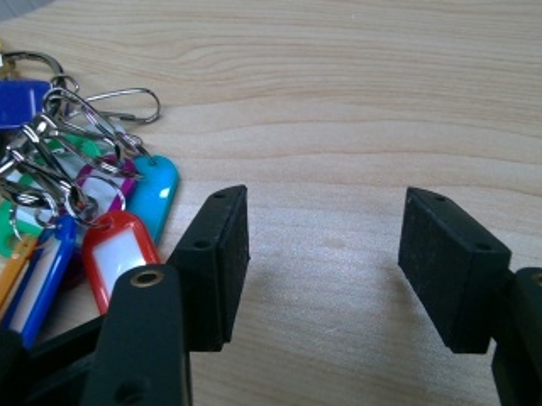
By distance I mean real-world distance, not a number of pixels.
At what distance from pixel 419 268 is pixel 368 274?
0.029m

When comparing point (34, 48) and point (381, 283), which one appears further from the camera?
point (34, 48)

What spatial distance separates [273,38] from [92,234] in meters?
0.121

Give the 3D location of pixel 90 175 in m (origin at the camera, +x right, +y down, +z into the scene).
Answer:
(-0.062, -0.010, 0.130)

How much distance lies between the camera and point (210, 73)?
16.6 centimetres

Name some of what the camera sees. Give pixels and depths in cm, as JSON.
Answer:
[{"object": "key tags", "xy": [46, 178], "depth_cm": 11.6}]

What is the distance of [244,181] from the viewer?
0.135 metres

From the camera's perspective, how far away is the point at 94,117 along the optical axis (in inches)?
5.49

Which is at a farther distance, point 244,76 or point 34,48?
point 34,48

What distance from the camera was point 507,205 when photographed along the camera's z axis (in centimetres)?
12.0

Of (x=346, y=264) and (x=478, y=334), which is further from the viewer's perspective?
(x=346, y=264)

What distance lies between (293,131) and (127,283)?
9.7 cm

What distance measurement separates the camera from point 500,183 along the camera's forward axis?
0.409 feet

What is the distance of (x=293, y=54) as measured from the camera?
6.62 inches

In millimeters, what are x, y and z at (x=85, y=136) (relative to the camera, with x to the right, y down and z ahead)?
(-66, -24, 136)

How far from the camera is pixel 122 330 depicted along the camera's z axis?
0.054 meters

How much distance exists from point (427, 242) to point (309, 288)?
1.71 inches

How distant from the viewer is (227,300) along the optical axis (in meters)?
0.075
